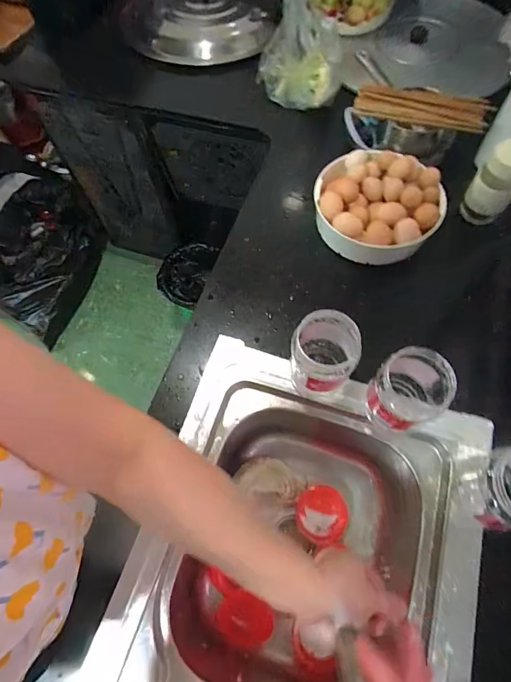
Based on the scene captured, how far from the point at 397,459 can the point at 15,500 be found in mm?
538

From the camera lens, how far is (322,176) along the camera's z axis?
67.8 cm

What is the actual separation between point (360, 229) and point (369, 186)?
0.313 feet

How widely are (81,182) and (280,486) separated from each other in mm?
1215

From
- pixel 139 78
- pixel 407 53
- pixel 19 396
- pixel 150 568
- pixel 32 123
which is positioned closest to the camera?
pixel 19 396

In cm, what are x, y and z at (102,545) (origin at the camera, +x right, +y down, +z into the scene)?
(-22.3, 29.8, 55.0)

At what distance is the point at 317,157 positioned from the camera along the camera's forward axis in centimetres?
91.7

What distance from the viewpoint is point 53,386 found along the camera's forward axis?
240mm

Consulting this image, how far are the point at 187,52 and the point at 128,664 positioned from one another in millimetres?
1188

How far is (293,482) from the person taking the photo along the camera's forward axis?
27.36 inches

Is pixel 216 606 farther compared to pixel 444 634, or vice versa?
pixel 216 606

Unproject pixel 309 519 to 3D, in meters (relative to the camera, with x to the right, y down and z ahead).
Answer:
(0.097, 0.317, 0.669)

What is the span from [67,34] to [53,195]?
0.54 metres

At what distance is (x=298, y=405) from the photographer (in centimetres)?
60.1

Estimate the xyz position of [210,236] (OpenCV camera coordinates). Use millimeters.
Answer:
(-154, -359, 1297)

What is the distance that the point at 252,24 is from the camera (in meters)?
0.90

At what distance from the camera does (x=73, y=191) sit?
1390mm

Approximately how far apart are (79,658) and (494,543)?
54.6cm

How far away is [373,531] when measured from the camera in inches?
25.06

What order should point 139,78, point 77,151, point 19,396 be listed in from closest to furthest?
point 19,396, point 139,78, point 77,151

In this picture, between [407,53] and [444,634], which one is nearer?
[444,634]

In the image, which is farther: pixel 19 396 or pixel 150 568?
pixel 150 568

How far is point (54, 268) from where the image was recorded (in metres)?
1.49
